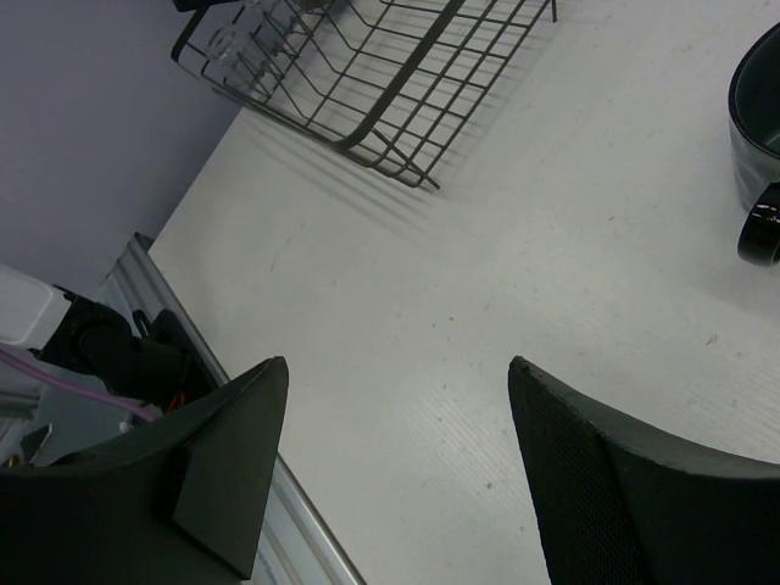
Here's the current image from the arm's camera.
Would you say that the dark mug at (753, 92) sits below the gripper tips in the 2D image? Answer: no
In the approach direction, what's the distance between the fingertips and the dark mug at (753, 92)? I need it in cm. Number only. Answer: 14.8
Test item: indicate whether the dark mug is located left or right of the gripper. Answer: right
